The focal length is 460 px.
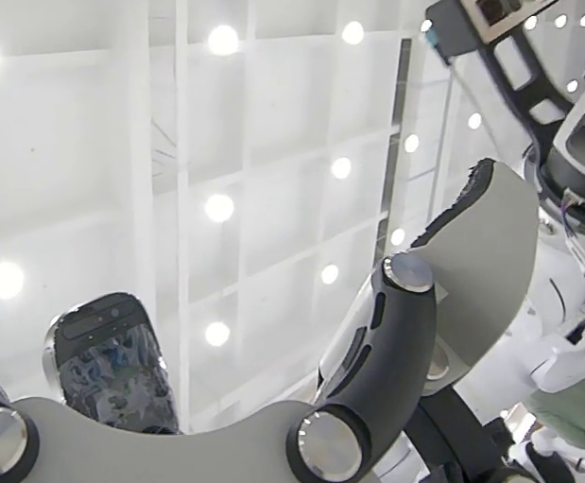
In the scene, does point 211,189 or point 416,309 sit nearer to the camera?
point 416,309

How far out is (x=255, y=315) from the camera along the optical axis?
5.020m

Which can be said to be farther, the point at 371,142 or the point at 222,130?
the point at 371,142

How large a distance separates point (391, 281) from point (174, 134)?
12.416ft

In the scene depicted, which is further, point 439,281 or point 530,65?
point 530,65

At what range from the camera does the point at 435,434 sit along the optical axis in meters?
0.093

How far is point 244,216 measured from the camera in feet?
14.649

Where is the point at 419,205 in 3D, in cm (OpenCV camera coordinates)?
(154.8, -42.3, 639.0)

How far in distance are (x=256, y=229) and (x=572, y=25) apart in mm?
5479

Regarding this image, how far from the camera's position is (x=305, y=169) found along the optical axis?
4772 millimetres

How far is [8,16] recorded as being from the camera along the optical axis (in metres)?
2.544

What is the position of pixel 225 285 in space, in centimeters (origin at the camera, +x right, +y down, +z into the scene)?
(-72.3, 48.2, 461.1)

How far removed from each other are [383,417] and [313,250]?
5.184 metres

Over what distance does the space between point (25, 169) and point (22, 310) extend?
1.152 m

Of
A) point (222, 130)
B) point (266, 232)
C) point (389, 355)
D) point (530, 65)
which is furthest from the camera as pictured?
point (266, 232)

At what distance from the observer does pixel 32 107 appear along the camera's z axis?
2910 mm

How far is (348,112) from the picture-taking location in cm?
490.1

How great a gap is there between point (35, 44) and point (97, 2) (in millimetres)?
567

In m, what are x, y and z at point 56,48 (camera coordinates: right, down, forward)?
(-1.716, -1.331, 2.836)

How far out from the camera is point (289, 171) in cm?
464.4

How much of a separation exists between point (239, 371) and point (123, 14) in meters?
3.779

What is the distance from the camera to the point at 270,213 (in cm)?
467.6

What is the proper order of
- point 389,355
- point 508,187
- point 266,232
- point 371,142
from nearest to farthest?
point 389,355 < point 508,187 < point 266,232 < point 371,142
